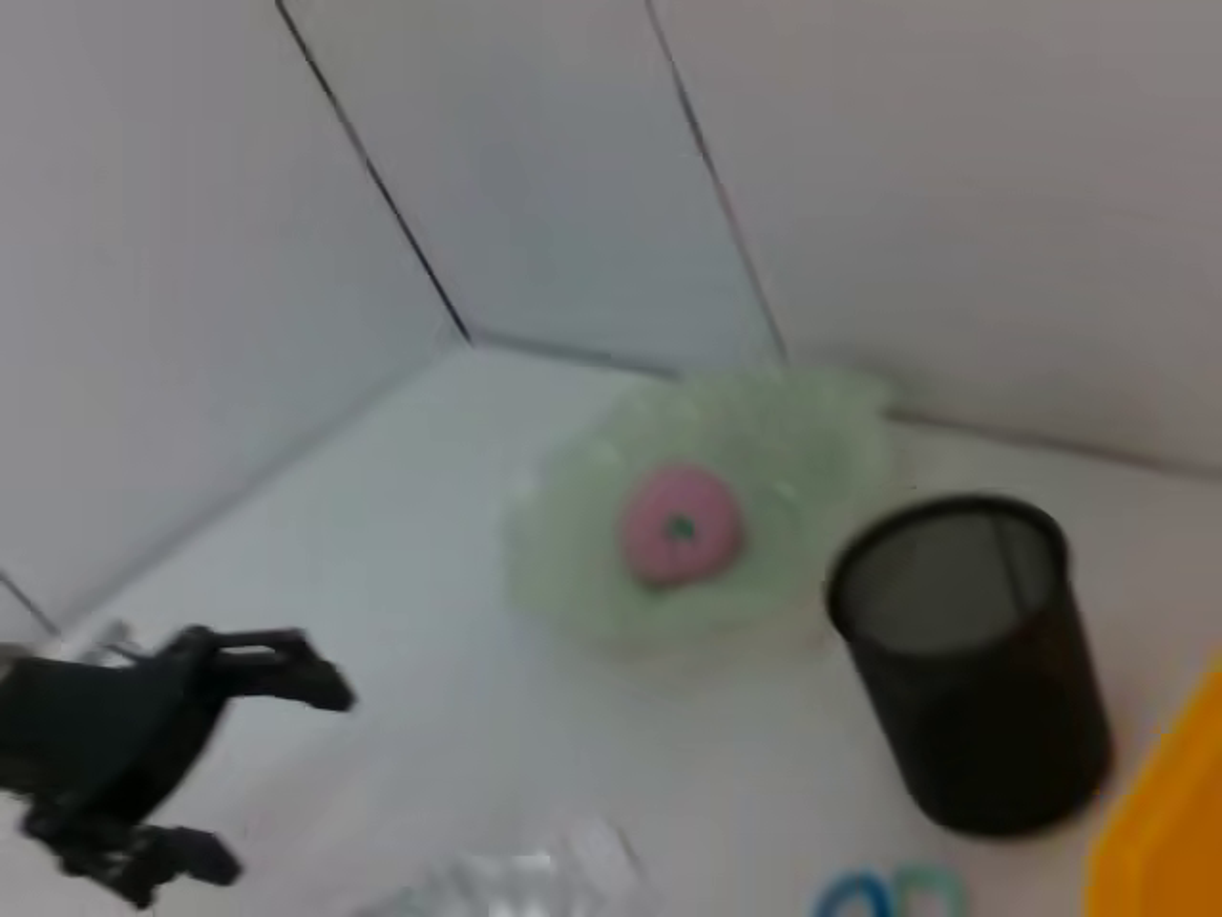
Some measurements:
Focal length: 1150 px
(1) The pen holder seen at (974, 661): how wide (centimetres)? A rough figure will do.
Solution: roughly 8cm
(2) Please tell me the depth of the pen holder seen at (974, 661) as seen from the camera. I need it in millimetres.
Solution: roughly 373mm
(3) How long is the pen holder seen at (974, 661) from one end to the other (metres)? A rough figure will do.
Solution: roughly 0.12m
